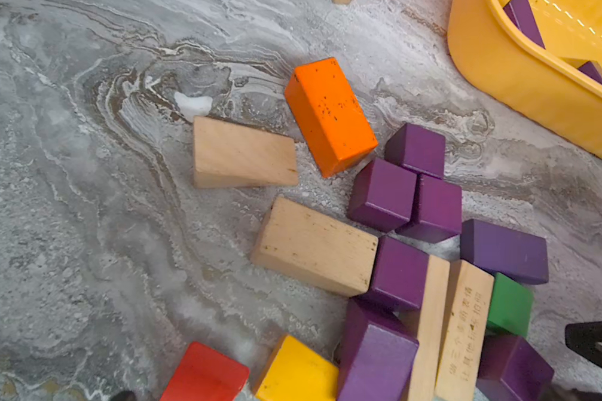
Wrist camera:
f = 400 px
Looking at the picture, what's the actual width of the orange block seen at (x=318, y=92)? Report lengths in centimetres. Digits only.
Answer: 3.7
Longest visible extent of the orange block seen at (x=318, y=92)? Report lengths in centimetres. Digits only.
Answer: 6.2
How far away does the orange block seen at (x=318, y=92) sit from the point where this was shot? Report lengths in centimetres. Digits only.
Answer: 23.6
